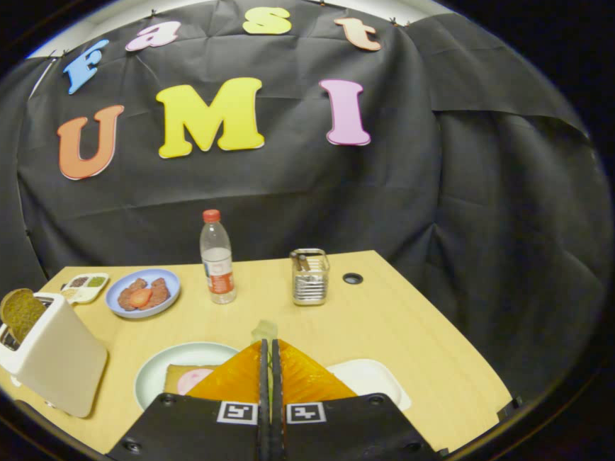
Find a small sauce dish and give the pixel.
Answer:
[86,286]

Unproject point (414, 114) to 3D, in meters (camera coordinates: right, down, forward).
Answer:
(0.461, -0.550, 0.743)

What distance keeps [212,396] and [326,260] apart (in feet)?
1.422

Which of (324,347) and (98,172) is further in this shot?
(98,172)

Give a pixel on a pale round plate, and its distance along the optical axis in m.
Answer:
(158, 371), 0.225 m

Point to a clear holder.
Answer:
[309, 275]

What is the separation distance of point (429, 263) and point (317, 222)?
0.579 m

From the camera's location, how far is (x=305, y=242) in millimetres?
836

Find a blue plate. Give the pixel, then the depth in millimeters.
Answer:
(144,292), 401 millimeters

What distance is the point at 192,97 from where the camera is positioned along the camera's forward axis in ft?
1.823

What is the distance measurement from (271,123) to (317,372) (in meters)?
0.765

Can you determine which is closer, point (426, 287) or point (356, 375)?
point (356, 375)

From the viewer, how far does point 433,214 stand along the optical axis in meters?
0.887

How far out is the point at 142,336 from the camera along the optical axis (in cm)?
30.3

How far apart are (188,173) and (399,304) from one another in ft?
2.415

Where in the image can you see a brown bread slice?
[20,313]

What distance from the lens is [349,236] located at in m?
0.883

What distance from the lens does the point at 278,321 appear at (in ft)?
1.342

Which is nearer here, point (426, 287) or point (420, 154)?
point (420, 154)

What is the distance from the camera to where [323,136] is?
2.373ft

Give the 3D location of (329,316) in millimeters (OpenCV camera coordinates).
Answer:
(47, 197, 427)

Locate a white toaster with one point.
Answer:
[57, 355]

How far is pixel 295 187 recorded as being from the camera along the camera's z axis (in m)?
0.759
